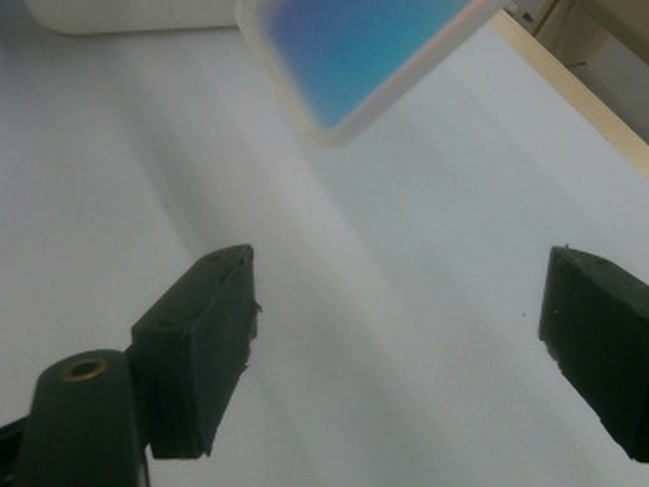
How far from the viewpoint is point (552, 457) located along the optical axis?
7.84 inches

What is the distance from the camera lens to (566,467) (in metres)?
0.20

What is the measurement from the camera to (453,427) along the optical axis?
0.20 meters

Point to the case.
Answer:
[366, 51]

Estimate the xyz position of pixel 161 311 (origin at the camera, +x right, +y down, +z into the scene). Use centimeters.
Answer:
(-2.6, 1.1, 7.4)

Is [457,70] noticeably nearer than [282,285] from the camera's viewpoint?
No

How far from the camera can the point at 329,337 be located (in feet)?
0.68

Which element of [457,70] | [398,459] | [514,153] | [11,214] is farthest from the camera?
[457,70]

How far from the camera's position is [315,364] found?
19.9 centimetres

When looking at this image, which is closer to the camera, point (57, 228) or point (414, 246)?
point (57, 228)

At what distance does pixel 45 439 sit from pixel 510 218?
27.7cm

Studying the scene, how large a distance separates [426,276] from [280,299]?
8.2 cm

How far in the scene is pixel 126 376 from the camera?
6.5cm

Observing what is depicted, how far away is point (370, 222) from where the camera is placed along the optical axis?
251 mm

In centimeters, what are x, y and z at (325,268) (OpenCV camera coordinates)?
(0.1, 1.3, 22.7)

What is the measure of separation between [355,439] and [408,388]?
34 mm

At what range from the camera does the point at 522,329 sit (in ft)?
0.77

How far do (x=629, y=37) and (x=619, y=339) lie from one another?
1751mm
